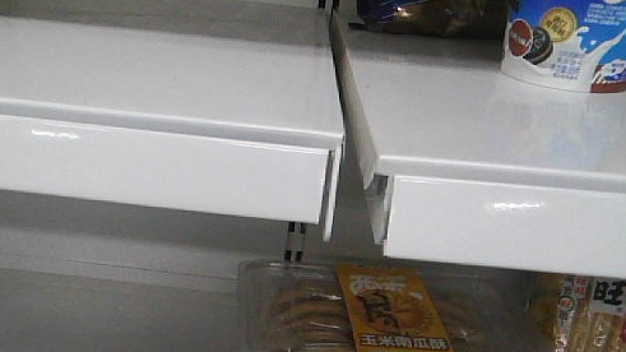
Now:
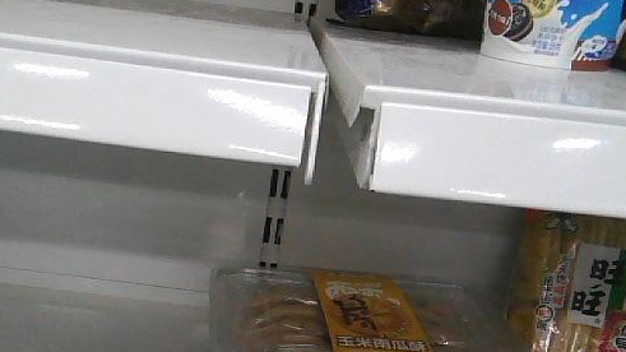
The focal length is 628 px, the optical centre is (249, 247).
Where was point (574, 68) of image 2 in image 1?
[593, 90]
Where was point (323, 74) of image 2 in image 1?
[340, 133]
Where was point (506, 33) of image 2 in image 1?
[526, 55]
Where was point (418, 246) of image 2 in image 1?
hidden
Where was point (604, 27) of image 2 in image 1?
[624, 51]
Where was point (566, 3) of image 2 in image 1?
[586, 29]
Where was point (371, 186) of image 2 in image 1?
[385, 251]
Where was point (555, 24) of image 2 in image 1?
[574, 50]
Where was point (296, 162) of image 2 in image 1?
[314, 221]
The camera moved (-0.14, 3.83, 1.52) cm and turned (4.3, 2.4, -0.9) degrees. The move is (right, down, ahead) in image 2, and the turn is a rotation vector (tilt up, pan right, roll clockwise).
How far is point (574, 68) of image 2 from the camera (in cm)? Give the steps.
In image 1: (593, 90)
Lens distortion: small
Without the rotation = (593, 90) rotated by (-4.3, -2.4, 0.9) degrees = (557, 147)
Shift in y = 147 − 68 = 79 px
Pixels from centre = 147 − 247 = -100 px
Depth = (focal length × move down − pixels from centre × move ahead) ÷ shift = (628 × 3.83 − (-100) × 1.52) ÷ 79 = (2405.24 − (-152)) ÷ 79 = 2557.24 ÷ 79 = 32.4 cm
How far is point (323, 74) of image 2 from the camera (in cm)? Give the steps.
In image 1: (340, 133)
Lens distortion: small
Without the rotation = (340, 133) rotated by (-4.3, -2.4, 0.9) degrees = (314, 183)
Shift in y = 183 − 74 = 109 px
Pixels from centre = 183 − 247 = -64 px
Depth = (focal length × move down − pixels from centre × move ahead) ÷ shift = (628 × 3.83 − (-64) × 1.52) ÷ 109 = (2405.24 − (-97.28)) ÷ 109 = 2502.52 ÷ 109 = 23.0 cm
